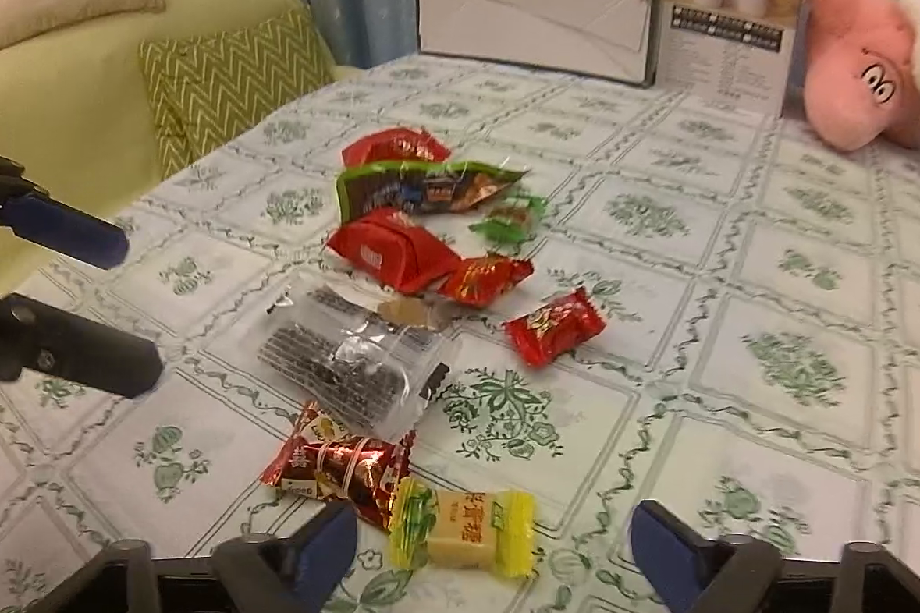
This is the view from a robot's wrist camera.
From the image, the width of the green packet seen at (406, 185) is estimated at 0.03 m.
